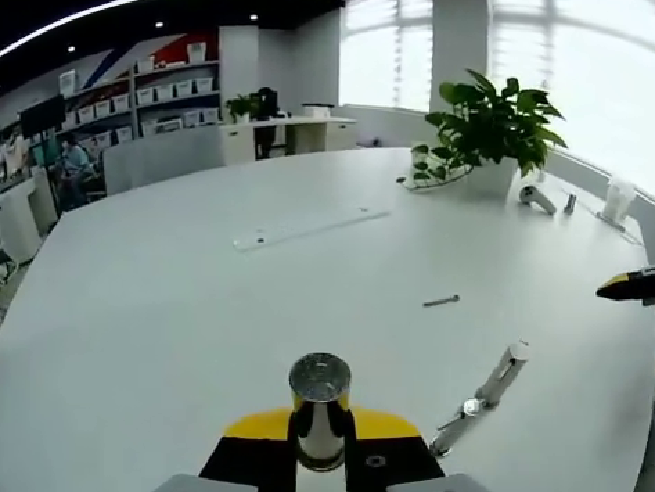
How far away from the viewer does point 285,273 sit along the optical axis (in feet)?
1.227

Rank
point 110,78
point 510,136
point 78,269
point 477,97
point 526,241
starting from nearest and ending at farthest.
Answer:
1. point 78,269
2. point 526,241
3. point 510,136
4. point 477,97
5. point 110,78

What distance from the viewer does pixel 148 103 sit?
3685 mm

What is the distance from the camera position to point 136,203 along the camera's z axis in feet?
2.148

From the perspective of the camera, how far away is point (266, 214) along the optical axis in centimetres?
55.0

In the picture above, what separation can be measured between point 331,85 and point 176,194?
13.240 ft

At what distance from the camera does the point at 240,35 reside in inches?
158.46

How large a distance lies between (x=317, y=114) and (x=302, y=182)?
311.1cm

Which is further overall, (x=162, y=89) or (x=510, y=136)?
(x=162, y=89)

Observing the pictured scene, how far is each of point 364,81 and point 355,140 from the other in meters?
1.006

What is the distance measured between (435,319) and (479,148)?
0.565m

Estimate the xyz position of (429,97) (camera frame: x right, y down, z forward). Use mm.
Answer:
(1040, -1532, 2600)

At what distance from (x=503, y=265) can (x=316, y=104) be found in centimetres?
376.7

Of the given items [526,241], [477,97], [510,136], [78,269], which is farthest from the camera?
[477,97]

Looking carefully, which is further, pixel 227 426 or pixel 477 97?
pixel 477 97

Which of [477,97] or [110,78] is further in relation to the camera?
[110,78]

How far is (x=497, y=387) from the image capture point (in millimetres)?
187

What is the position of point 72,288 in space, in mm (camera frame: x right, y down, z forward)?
(-394, 52, 324)

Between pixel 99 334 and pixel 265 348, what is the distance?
20.8cm

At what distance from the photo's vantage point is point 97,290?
32.7 cm

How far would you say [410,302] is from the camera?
327 millimetres

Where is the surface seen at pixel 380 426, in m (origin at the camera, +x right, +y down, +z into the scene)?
(0.018, 0.059, 0.083)

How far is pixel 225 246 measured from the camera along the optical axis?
1.435 ft
